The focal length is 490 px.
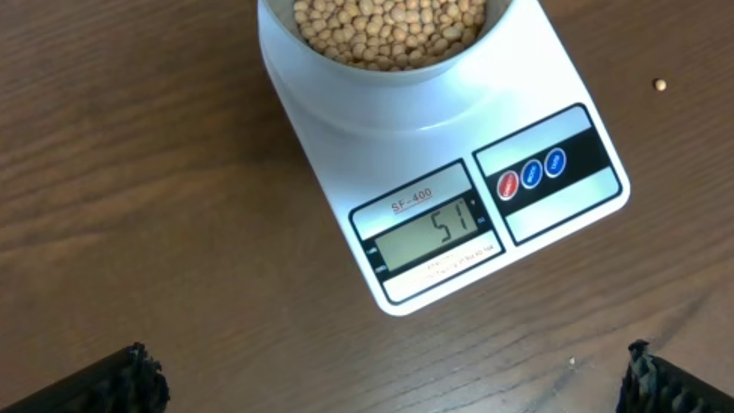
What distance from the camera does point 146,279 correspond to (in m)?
0.280

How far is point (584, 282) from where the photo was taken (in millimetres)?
266

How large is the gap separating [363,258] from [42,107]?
21.1 centimetres

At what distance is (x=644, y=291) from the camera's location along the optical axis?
0.263m

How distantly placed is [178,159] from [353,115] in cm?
11.2

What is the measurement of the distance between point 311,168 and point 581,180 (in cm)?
14.9

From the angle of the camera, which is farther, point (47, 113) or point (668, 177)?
point (47, 113)

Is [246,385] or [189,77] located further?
[189,77]

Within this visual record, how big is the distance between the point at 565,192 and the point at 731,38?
14.9cm

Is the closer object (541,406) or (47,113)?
(541,406)

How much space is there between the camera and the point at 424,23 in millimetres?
238

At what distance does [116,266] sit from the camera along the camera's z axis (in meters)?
0.282

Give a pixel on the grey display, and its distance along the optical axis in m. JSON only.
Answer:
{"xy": [428, 225], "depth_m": 0.257}

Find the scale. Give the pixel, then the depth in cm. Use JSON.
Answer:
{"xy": [360, 149], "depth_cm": 25.8}

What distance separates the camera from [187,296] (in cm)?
27.7

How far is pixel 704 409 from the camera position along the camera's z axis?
72mm

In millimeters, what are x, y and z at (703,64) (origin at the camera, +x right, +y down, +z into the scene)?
(201, -85, 279)

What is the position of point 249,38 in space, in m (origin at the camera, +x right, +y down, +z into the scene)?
(-0.070, -0.100, 0.297)

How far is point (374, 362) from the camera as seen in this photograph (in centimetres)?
26.7
